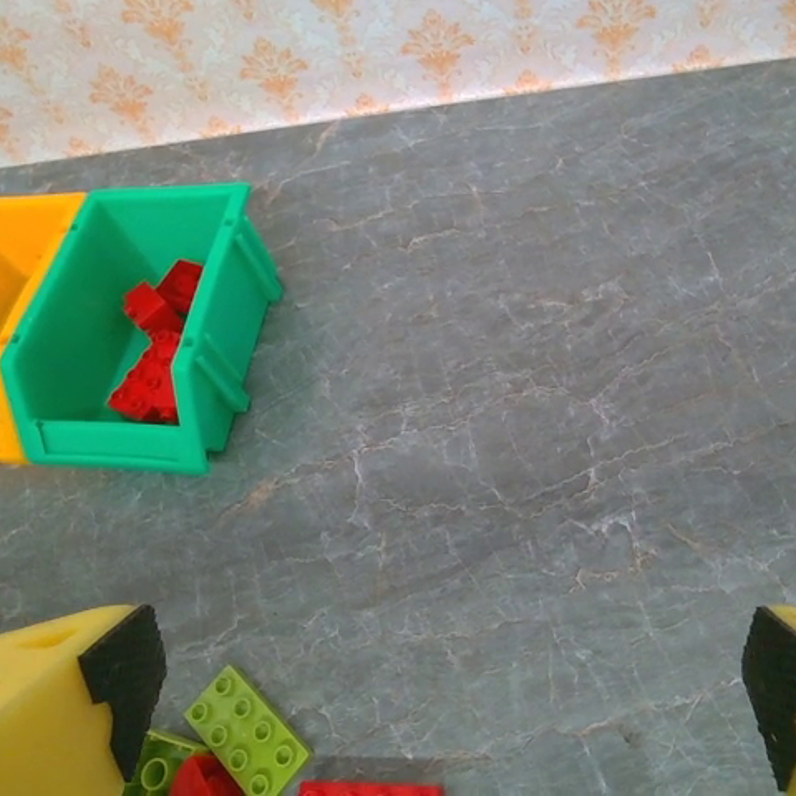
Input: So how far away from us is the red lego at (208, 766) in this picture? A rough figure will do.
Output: approximately 300 mm
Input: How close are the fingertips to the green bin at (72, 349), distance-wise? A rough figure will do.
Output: approximately 406 mm
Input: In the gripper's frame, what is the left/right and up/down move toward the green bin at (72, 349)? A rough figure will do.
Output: left: 243 mm and down: 83 mm
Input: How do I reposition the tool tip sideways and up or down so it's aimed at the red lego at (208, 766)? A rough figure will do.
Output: left: 113 mm and down: 216 mm
